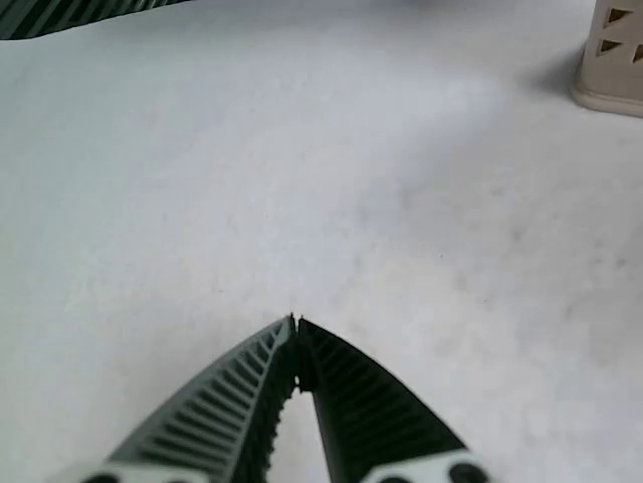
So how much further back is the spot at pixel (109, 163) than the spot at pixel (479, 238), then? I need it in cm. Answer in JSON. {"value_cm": 10.7}
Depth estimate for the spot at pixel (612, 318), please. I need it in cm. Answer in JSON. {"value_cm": 18.2}
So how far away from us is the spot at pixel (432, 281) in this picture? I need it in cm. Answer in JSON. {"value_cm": 21.0}
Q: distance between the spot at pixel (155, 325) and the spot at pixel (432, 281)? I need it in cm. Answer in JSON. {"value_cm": 14.3}
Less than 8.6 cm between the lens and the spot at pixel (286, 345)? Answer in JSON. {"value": false}
